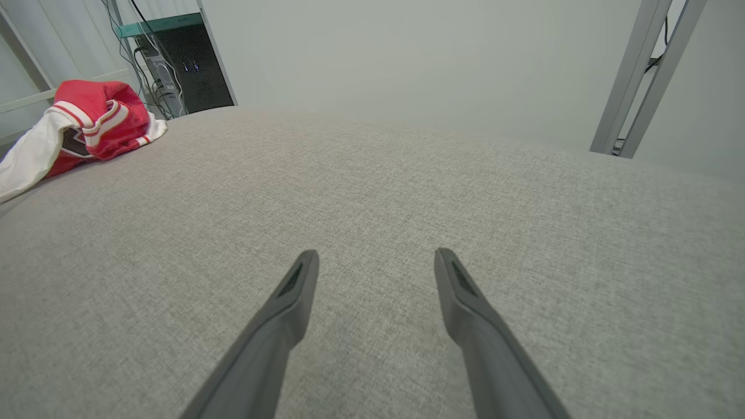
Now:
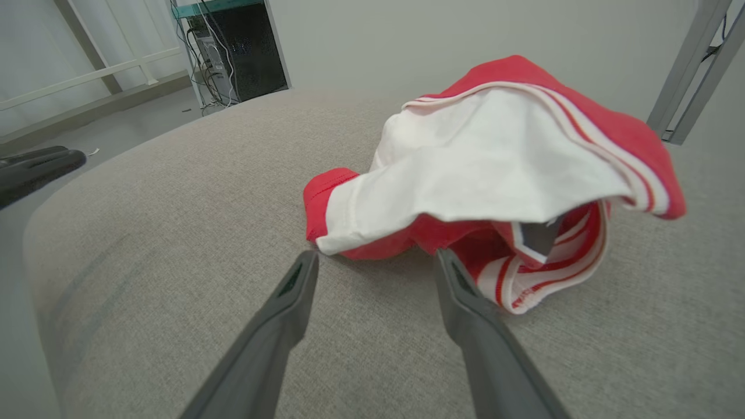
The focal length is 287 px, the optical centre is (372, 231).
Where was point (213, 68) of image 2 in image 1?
[164, 88]
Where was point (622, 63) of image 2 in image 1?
[564, 75]
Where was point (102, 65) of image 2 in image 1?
[47, 87]
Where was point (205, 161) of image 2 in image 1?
[69, 201]
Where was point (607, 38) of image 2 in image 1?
[547, 49]
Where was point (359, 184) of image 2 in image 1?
moved
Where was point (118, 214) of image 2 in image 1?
out of view
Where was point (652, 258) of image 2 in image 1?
[579, 343]
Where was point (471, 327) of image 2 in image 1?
on the gripper
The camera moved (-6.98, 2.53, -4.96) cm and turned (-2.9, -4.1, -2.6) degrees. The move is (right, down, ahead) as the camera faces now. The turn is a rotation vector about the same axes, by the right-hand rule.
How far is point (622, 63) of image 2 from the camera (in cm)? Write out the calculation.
In image 1: (564, 75)
Lens distortion: too large to triangulate
Estimated depth ≈ 45.2 cm
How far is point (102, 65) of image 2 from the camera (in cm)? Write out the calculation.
In image 1: (47, 87)
Lens distortion: too large to triangulate
Estimated depth ≈ 169.0 cm
